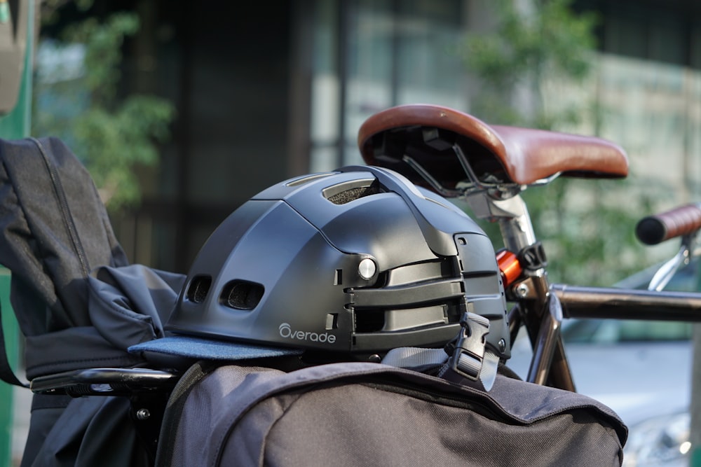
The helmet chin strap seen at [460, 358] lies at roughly 1011 mm from the camera.
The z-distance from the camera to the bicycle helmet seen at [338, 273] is 1043 mm.
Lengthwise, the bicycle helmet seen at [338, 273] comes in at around 296 mm.
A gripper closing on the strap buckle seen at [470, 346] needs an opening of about 22 mm.
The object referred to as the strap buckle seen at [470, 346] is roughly 49 mm long.
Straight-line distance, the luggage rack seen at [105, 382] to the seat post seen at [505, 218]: 502 mm.
